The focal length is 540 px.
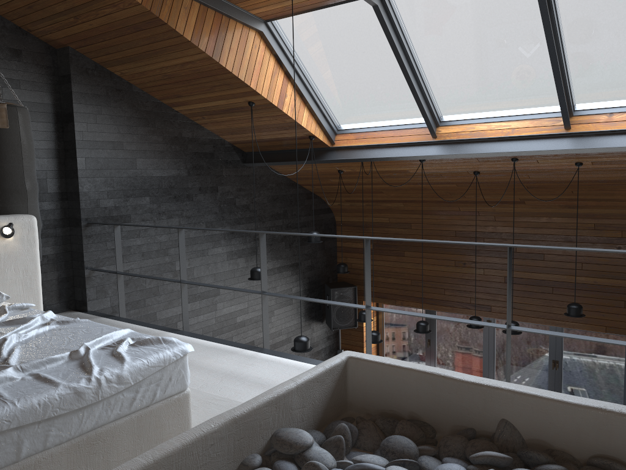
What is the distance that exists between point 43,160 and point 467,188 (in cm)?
495

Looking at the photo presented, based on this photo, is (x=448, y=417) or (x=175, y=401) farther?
(x=175, y=401)

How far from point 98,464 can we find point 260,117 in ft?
15.2

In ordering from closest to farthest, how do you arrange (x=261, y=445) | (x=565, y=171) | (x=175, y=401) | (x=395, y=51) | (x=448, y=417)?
(x=261, y=445), (x=448, y=417), (x=175, y=401), (x=395, y=51), (x=565, y=171)

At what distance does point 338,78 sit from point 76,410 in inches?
186

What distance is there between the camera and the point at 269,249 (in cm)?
782

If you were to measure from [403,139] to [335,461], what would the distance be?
467 centimetres

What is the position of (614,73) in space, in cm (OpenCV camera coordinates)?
(256, -136, 460)

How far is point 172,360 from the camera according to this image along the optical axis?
7.27 feet

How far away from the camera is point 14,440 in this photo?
172 cm

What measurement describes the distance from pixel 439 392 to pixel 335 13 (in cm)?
414

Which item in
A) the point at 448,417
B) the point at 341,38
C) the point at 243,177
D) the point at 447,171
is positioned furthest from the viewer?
the point at 243,177

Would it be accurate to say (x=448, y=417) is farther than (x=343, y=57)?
No

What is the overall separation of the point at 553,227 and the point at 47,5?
6.30 m

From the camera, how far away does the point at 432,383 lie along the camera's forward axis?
6.65 feet

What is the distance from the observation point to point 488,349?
8.36 meters

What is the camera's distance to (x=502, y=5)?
14.6 ft

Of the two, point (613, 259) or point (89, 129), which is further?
point (613, 259)

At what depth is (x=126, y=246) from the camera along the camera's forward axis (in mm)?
5863

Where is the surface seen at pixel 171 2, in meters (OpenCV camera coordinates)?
(-1.18, -1.93, 4.52)

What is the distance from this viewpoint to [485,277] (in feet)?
25.7

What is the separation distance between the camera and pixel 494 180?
6.56m

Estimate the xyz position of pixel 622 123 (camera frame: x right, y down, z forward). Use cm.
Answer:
(272, -97, 477)
